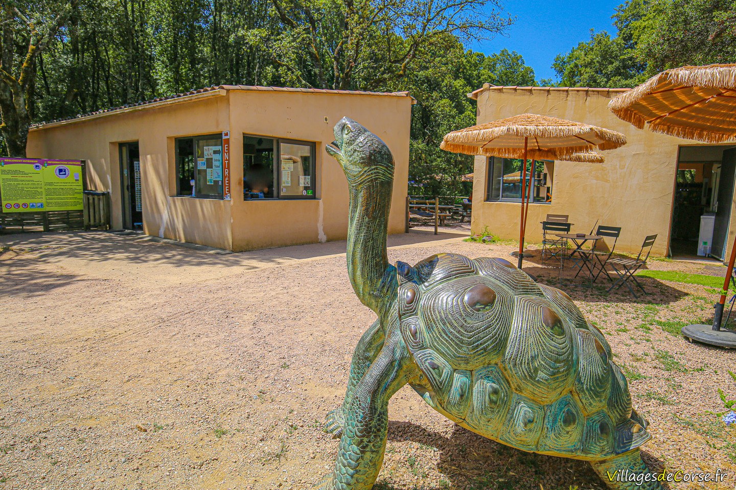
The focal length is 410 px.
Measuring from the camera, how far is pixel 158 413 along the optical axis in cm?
310

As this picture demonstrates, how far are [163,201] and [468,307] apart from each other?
10958 millimetres

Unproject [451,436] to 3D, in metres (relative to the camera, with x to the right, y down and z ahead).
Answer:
(0.60, 1.38, 2.98)

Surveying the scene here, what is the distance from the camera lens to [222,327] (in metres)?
4.93

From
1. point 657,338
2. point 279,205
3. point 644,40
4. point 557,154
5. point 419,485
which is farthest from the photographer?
point 644,40

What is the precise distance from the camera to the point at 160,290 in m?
6.43

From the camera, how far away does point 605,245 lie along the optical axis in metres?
10.5

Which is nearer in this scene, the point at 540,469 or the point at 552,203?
the point at 540,469

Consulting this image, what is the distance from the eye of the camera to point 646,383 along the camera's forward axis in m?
3.69

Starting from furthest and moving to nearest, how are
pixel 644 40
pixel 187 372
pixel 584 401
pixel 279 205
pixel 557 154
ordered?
1. pixel 644 40
2. pixel 279 205
3. pixel 557 154
4. pixel 187 372
5. pixel 584 401

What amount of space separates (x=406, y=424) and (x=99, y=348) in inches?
129

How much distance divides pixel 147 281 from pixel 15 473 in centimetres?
482

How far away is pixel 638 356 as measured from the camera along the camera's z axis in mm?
4301

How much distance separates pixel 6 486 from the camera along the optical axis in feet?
7.69

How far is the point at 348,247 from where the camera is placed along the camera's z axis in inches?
87.7

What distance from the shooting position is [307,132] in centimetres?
1074

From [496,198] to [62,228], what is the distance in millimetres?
12998

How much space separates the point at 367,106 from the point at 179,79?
16.3m

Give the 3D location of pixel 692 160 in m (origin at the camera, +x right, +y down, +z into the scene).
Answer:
(8.91, -2.34, 11.32)

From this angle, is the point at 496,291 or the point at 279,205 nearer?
the point at 496,291

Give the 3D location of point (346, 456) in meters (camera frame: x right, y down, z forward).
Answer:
(-0.11, 1.11, 2.16)

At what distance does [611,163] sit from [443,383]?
34.8 ft

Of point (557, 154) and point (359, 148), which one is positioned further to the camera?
point (557, 154)
